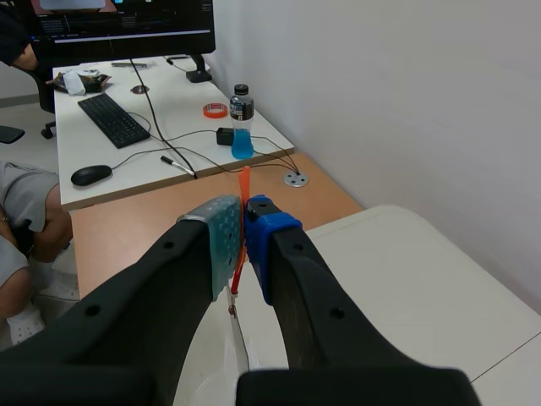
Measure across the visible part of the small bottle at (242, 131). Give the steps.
Real span ≈ 22.4 cm
Opposite edges: (242, 85), (242, 158)
Span in pixels = 158 - 85 = 73 px
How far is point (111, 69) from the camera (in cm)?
151.4
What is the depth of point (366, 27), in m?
0.705
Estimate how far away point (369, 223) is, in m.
0.545
